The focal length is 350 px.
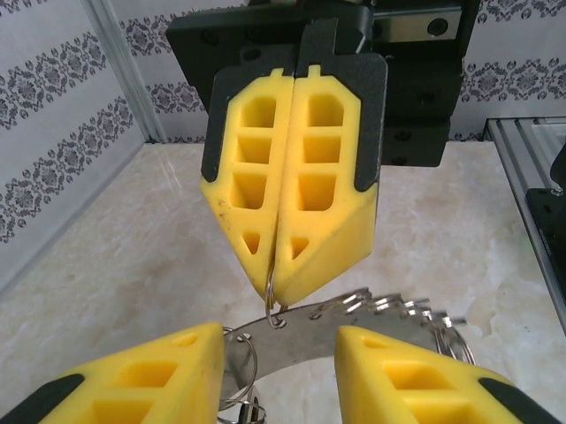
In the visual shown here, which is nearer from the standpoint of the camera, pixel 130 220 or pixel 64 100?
pixel 130 220

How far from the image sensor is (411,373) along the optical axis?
72 mm

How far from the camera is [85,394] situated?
58 millimetres

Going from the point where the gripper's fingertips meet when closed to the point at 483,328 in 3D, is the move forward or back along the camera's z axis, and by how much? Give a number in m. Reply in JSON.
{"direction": "forward", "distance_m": 0.265}

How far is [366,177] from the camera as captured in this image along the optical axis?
0.09 meters

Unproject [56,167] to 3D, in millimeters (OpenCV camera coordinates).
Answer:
(-399, -86, 622)

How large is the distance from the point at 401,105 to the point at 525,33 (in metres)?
0.58

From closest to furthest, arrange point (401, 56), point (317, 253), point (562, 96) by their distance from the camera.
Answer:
point (317, 253)
point (401, 56)
point (562, 96)

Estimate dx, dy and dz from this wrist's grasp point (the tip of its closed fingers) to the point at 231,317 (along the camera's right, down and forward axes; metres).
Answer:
(-0.056, 0.089, 0.325)

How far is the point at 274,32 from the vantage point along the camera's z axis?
0.11 meters

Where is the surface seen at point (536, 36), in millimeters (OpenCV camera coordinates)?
(405, -279, 538)

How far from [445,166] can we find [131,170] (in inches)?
23.54

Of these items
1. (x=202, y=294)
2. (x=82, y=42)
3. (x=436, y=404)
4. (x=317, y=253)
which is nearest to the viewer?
(x=436, y=404)

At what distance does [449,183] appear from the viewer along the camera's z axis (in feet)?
1.74

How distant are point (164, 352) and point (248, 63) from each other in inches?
3.39

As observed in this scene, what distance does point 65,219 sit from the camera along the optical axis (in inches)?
24.89

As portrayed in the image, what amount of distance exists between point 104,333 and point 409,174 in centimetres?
49.7

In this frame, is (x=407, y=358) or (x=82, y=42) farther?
(x=82, y=42)

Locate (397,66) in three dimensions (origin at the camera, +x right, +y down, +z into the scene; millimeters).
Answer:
(43, -54, 125)

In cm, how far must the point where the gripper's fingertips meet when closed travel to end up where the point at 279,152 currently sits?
5.2

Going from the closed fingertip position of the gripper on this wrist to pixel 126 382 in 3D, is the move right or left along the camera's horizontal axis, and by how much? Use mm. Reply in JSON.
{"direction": "left", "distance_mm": 31}

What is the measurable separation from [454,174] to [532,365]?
11.99 inches

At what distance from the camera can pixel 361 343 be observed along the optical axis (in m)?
0.08

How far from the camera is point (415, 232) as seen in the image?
46.9 centimetres

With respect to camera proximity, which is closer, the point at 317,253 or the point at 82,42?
the point at 317,253

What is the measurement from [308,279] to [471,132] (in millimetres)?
696

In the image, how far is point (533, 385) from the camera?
313mm
